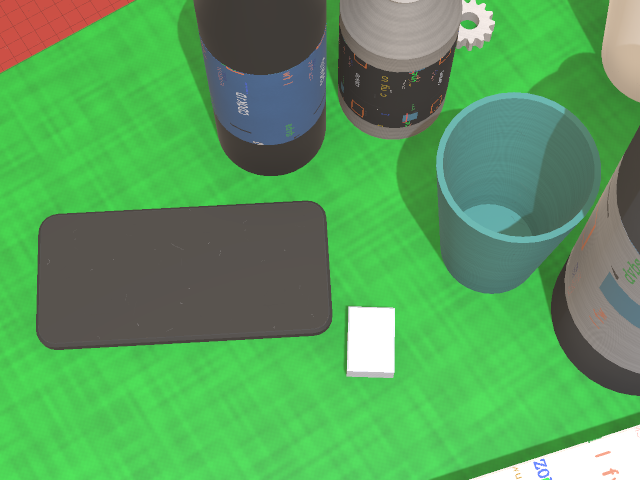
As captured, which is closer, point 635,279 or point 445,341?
point 635,279

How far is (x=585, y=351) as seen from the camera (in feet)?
2.007

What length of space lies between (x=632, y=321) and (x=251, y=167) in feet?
0.743

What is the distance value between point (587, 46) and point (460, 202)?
0.130m

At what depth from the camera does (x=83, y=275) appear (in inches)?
25.46

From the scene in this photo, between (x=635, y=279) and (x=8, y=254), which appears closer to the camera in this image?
(x=635, y=279)

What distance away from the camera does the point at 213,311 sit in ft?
2.099

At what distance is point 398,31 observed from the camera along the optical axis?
23.23 inches

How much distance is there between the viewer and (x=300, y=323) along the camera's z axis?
637 millimetres

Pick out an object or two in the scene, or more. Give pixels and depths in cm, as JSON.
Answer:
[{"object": "block", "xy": [371, 342], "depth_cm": 62.9}, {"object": "gear", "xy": [481, 23], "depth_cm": 69.9}]

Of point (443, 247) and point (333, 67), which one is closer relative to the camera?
point (443, 247)

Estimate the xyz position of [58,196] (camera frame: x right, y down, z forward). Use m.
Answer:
(-0.141, -0.023, 0.671)

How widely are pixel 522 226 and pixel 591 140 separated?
103mm

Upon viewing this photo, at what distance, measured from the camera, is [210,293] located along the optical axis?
64.3 centimetres

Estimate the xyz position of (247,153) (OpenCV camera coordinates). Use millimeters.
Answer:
(-38, -45, 653)

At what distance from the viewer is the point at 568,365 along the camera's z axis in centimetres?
63.8

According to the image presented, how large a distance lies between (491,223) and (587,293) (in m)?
0.102

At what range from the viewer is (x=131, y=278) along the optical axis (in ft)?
2.120
